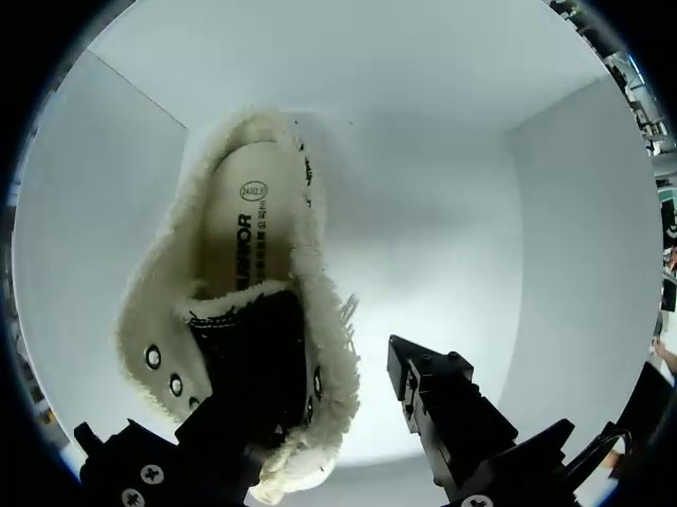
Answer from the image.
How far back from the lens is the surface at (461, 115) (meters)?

It's about 0.136 m away.

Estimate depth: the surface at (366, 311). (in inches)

The depth is 5.7 in.

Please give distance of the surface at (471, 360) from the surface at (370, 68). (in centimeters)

About 23.1 cm.

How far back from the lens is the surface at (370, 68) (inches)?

Close to 3.8 in.

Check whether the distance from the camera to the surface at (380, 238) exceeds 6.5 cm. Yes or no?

yes

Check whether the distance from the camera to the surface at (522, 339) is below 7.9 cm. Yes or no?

no

